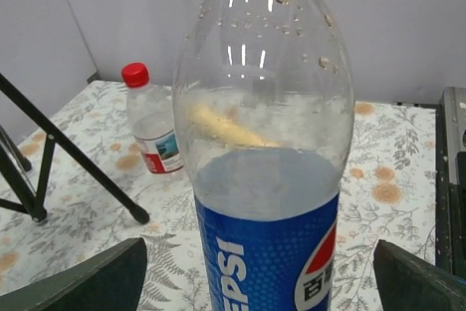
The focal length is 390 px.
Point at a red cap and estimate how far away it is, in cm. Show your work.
Pixel: (135, 75)
Opposite edges: (123, 77), (147, 73)
Size in pixels = √((147 − 123)² + (77 − 73)²) = 24 px
Physical size ≈ 3.0 cm
Distance = focal length × physical size ÷ size in pixels = 390 × 3.0 ÷ 24 = 48.8 cm
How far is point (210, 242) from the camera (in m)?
0.147
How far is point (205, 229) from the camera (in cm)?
14.6
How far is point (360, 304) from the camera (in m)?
0.421
